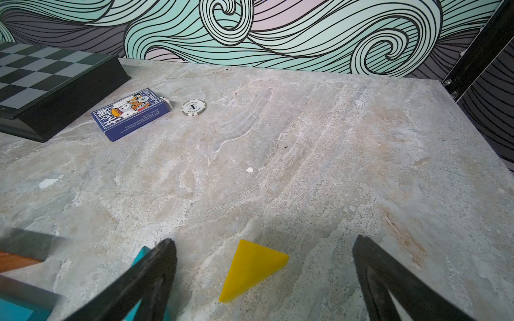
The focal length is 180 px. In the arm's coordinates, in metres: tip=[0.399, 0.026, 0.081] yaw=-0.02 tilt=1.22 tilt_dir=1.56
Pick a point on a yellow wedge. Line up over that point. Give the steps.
Yellow wedge: at (251, 269)
Spot straight below the gripper: (263, 290)
Error right in the picture ≈ -0.009 m
Error up in the picture ≈ 0.010 m
Picture right, in the arm's axes = (cos(yaw), sin(yaw)) = (cos(-0.02), sin(-0.02)) = (1.000, -0.020)
Picture up, in the arm's axes = (-sin(yaw), cos(yaw)) = (0.020, 1.000)
Move = error right · picture right + error up · picture up = -0.009 · (1.000, -0.020) + 0.010 · (0.020, 1.000) = (-0.009, 0.010) m
Target = tip + move = (0.399, 0.026) + (-0.009, 0.010) = (0.390, 0.036) m
Length of the move = √((-0.009)² + 0.010²) = 0.013 m
Lined up before the move (within 0.02 m)? 0.013 < 0.02, so yes
